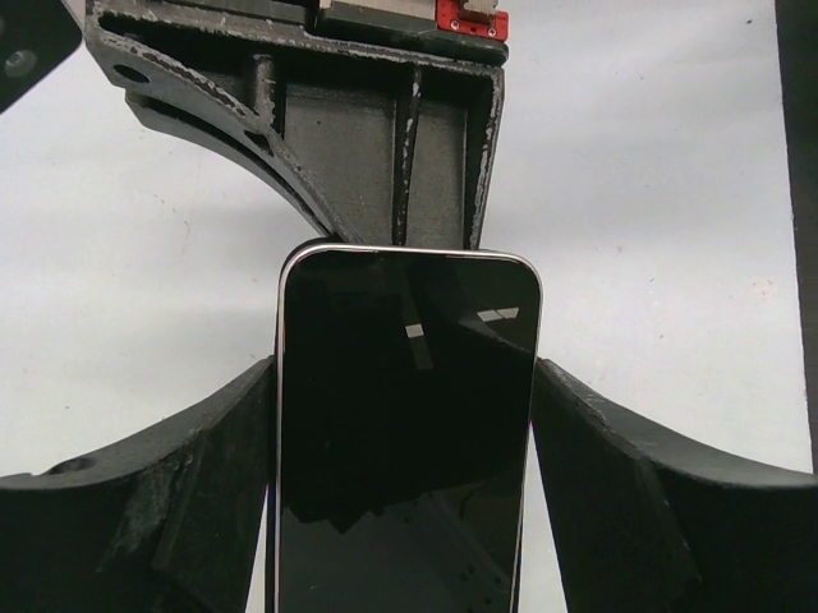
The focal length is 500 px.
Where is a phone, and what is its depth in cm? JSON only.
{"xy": [407, 348], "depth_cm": 13.6}
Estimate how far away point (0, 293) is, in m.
0.41
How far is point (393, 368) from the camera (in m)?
0.14
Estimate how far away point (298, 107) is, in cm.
13.8
